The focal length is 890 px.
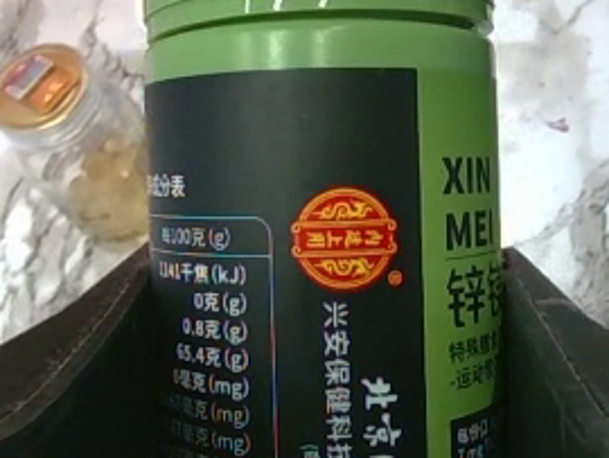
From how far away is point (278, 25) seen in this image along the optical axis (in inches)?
4.00

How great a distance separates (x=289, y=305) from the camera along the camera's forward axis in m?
0.103

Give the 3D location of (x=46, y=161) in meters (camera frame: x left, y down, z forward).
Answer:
(0.093, -0.025, 0.329)

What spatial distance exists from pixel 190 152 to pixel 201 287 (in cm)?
1.6

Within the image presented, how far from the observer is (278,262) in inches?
4.05

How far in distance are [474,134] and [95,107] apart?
236 mm

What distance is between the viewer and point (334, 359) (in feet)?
0.337

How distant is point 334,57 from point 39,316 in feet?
1.039

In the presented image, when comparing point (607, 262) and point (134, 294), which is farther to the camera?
point (607, 262)

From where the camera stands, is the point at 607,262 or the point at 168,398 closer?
the point at 168,398

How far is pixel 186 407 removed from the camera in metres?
0.111

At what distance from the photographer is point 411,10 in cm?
10.2

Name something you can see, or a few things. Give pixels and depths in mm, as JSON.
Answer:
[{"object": "green pill bottle", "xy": [314, 287], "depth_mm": 102}, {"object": "gold lid", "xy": [39, 84], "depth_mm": 320}]

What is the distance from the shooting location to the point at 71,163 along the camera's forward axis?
330 mm

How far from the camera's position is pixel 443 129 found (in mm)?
105

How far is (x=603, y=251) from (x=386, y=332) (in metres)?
0.261

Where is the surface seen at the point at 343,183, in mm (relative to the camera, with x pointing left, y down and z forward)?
(-5, -5, 101)
